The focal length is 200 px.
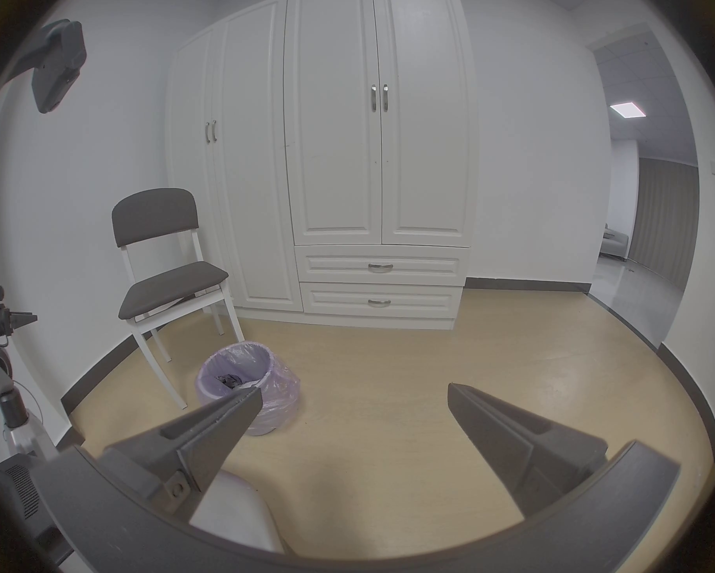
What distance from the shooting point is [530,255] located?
1.282 metres

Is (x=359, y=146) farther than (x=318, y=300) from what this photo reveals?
No

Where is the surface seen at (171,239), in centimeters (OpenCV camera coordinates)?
(-128.4, -32.7, 106.7)

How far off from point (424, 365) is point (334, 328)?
0.499 metres

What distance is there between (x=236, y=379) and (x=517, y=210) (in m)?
1.827

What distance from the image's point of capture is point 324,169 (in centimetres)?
75.6

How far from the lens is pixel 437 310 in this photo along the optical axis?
0.964 m

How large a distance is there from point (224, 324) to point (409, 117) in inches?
55.77

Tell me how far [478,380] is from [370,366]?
1.468ft

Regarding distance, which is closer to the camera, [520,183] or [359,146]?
[359,146]

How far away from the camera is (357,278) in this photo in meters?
0.940

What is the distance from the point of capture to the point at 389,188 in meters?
0.766

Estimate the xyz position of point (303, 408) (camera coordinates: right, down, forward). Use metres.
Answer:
(-0.188, 0.427, 0.632)

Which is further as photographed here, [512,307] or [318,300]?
[512,307]

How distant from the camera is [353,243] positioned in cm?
87.5

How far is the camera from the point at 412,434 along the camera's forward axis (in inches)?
20.94

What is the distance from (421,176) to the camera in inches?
28.67

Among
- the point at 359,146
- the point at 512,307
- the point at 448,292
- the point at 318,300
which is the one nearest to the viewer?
the point at 359,146

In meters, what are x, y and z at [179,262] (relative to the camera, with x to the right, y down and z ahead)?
(-1.276, -0.175, 1.151)

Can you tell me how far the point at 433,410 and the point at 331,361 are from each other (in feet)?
1.496

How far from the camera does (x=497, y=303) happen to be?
1.249m

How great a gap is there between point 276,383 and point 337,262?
0.585 meters

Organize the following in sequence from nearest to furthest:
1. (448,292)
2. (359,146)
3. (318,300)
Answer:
(359,146) → (448,292) → (318,300)
